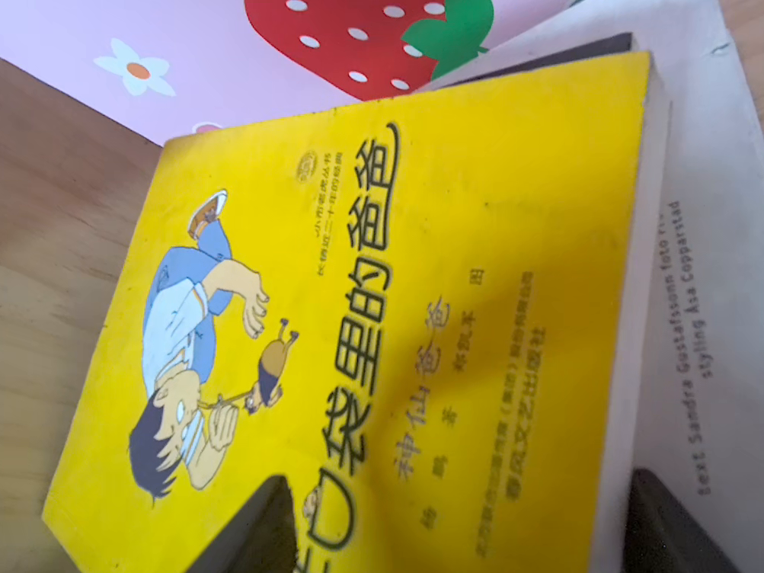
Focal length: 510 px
Q1. Moving the white book @ 743,430 the least distance sideways to touch a side border, which border, right or left, would it touch?
A1. right

Q2. Reading the image from its left edge, does the white book @ 743,430 come later than the yellow cartoon book @ 372,328?
A2. yes

Q3. If a horizontal line swept up the image from its bottom edge, which would it touch first, the yellow cartoon book @ 372,328 or the white book @ 743,430?
A3. the white book

Q4. Starting a slow downward pan at the top of the picture, which would a viewer see before the other: the white book @ 743,430 or the yellow cartoon book @ 372,328?
A4. the yellow cartoon book

